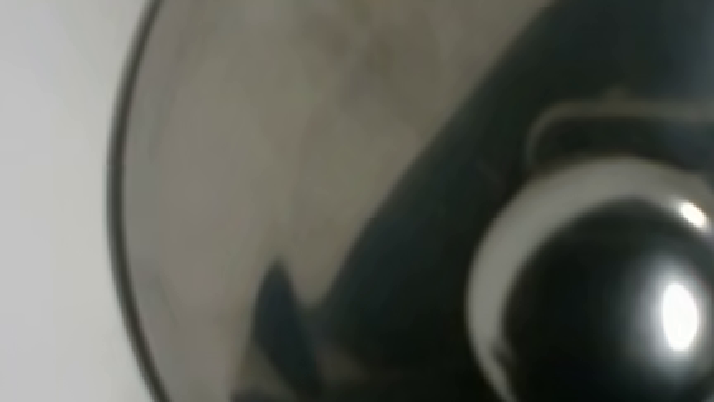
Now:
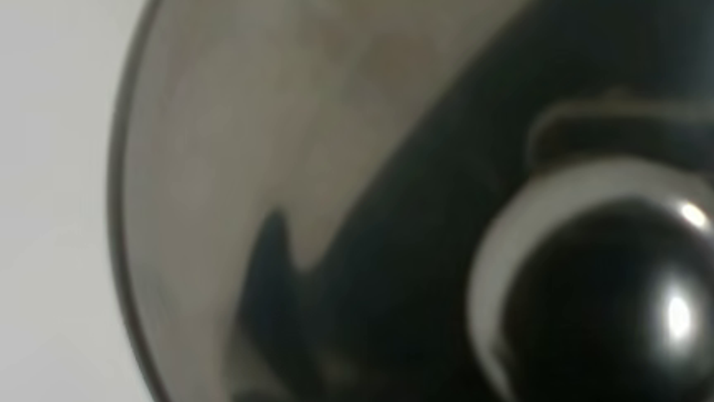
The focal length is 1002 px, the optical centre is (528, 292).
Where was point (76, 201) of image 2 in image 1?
out of view
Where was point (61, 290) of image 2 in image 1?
out of view
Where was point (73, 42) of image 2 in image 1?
out of view
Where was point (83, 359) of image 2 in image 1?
out of view
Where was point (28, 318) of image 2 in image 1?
out of view
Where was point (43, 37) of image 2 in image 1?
out of view
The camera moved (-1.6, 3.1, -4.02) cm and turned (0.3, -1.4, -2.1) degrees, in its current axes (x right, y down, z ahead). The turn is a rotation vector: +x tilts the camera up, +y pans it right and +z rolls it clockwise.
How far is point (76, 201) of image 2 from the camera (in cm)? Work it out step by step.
Same point in image 1: out of view, so can't triangulate
Depth ~ 35.1 cm
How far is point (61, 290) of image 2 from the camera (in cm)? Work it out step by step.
Same point in image 1: out of view, so can't triangulate
Depth ~ 35.4 cm
